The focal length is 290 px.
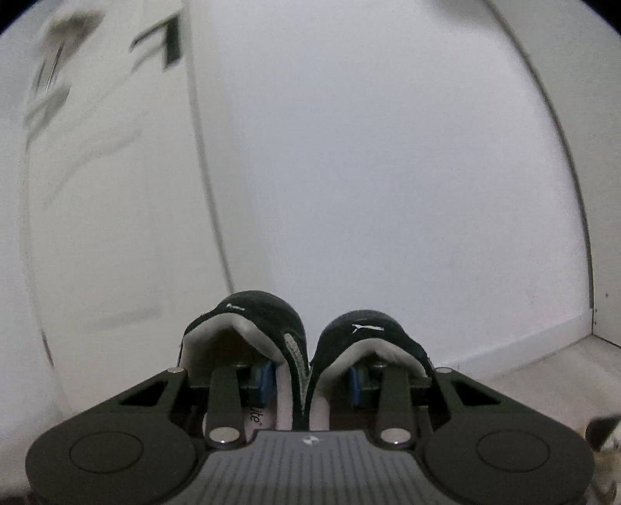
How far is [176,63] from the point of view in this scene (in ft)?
1.902

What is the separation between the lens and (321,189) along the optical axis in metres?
0.569

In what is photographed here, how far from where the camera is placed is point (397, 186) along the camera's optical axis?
0.544m

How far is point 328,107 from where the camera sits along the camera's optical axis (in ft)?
1.786

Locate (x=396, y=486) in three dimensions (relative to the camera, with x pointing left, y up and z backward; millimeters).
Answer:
(-15, -38, -41)

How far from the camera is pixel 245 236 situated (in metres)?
0.601

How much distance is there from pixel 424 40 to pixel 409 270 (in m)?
0.559

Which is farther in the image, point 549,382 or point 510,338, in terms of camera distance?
point 510,338

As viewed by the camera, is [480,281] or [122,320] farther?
[122,320]

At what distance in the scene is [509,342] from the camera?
53.5cm

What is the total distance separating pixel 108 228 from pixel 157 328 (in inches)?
12.50

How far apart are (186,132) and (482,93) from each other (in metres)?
0.705

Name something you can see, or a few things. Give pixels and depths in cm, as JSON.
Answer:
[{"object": "plain wall", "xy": [388, 155], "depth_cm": 53.9}]

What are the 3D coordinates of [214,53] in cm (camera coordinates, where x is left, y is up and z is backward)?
(26.7, 58.7, -56.3)

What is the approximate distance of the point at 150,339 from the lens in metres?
0.662

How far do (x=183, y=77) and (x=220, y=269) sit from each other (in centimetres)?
53.2

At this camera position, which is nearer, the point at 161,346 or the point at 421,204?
the point at 421,204

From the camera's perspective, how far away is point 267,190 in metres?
0.585
